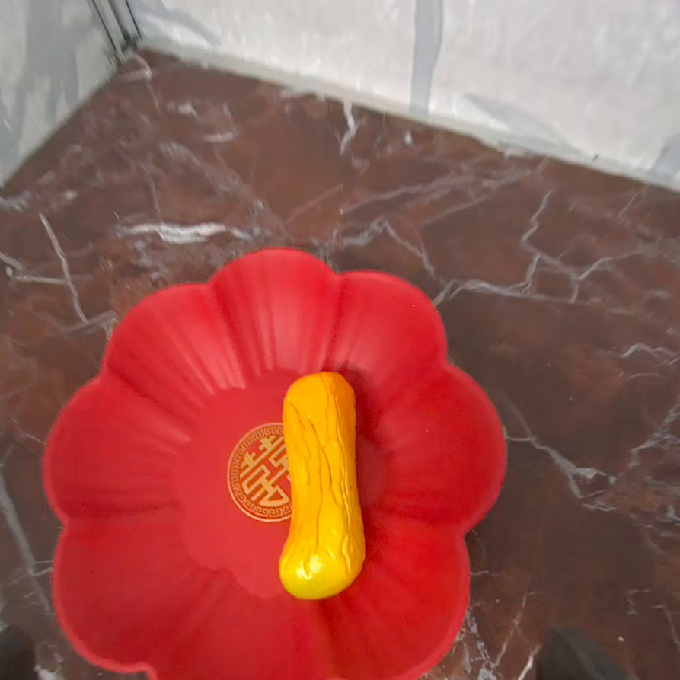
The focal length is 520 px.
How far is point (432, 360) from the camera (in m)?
0.292
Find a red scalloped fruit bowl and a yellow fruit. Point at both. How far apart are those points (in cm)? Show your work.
Red scalloped fruit bowl: at (176, 606), depth ≈ 28.2 cm
Yellow fruit: at (324, 552), depth ≈ 25.7 cm
Offset in the image plane ≈ 8.7 cm
Depth offset = 28.2 − 25.7 = 2.5 cm
Total distance = √(offset in the image plane² + depth offset²) = √(8.7² + 2.5²) = 9.1 cm
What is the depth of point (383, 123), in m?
0.455
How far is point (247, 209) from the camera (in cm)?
43.9
